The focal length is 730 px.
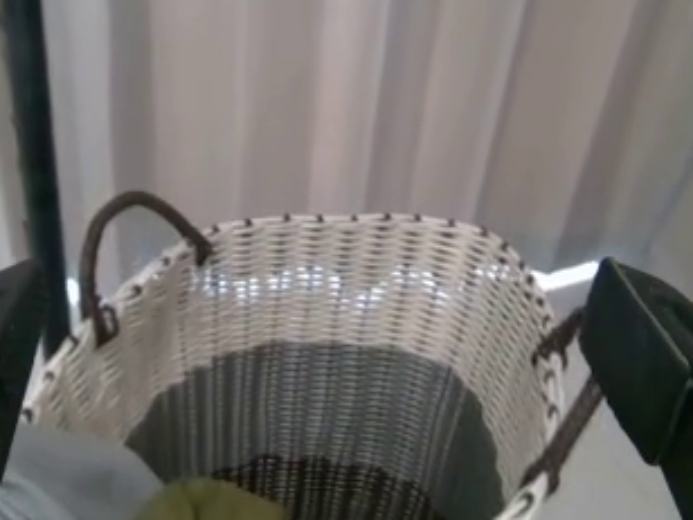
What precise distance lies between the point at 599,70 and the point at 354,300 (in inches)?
31.10

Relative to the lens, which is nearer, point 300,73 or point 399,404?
point 399,404

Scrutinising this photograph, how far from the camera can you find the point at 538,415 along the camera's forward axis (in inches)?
19.09

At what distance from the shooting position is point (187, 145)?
1178mm

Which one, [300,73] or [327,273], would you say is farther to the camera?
[300,73]

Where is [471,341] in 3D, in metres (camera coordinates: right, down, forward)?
(0.116, 0.078, 0.706)

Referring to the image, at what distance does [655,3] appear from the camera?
127.2 cm

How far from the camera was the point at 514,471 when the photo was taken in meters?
0.549

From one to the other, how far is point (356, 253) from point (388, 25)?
55.9 centimetres

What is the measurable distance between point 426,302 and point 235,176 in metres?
0.595

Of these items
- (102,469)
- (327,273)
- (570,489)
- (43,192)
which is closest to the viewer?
(102,469)

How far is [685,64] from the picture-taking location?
134.1 centimetres

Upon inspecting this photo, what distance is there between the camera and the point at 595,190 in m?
1.433

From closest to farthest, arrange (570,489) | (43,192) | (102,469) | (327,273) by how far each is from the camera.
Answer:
(102,469) < (43,192) < (327,273) < (570,489)

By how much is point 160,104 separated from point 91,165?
0.147m

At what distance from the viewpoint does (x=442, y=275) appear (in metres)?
0.717

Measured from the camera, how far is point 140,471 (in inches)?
18.31

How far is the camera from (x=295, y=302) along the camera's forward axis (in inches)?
27.67

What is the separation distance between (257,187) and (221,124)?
133 millimetres

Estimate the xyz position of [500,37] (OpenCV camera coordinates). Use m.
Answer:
(0.236, -0.349, 1.197)

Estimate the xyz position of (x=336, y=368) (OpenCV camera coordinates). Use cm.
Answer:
(-1.3, 11.2, 75.1)

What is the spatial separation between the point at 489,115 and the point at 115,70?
1.997 feet

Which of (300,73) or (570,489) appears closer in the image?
(570,489)
